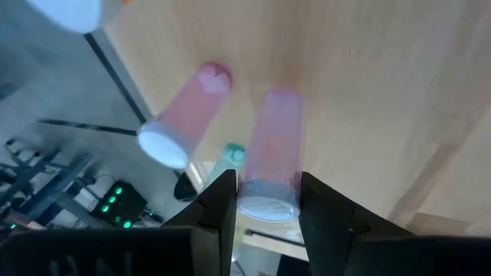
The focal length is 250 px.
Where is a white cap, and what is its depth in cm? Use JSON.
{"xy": [267, 206], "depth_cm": 9.1}
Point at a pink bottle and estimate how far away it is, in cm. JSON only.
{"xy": [273, 146], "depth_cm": 10.3}
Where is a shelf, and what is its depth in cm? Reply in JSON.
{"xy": [368, 84], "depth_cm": 12.7}
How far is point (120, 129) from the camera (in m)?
2.093
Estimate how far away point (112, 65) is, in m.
1.513
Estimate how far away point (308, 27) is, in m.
0.115
